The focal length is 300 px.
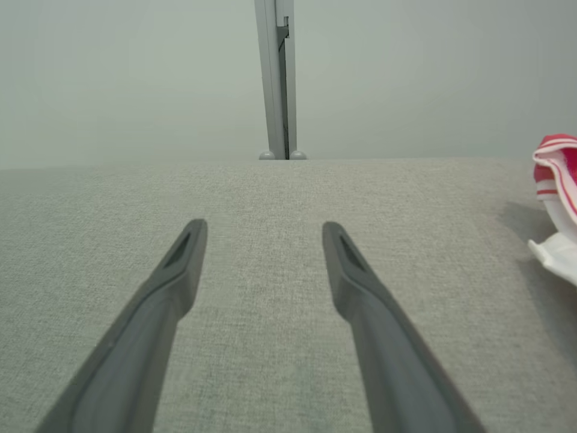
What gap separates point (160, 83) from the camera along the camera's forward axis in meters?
0.605

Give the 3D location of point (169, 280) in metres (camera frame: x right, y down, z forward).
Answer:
(-0.031, 0.017, 0.076)

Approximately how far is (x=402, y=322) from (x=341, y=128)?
23.54 inches

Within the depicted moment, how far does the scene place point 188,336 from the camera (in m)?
0.169

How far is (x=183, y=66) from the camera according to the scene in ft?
1.910

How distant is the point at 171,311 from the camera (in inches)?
2.87

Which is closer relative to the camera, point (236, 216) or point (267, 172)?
point (236, 216)

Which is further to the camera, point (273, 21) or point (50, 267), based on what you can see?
point (273, 21)

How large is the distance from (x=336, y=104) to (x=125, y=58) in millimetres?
448

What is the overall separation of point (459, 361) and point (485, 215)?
0.145 m

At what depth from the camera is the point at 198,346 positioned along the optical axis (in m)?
0.164

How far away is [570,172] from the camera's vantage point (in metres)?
0.205

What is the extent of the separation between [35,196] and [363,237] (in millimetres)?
374

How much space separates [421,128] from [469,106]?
0.089 meters

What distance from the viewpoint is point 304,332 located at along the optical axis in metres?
0.170

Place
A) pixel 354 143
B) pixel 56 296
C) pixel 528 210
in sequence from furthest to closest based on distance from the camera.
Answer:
pixel 354 143 > pixel 528 210 > pixel 56 296

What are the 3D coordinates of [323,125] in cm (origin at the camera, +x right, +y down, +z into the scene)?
(7.3, -19.1, 62.4)

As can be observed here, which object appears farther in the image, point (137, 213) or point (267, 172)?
point (267, 172)

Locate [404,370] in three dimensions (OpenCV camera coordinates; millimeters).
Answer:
(24, 32, 62)

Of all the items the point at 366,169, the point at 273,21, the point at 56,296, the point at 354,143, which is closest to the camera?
the point at 56,296

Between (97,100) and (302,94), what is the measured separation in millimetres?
469

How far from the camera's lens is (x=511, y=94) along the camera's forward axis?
1.803 feet

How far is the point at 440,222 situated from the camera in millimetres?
247
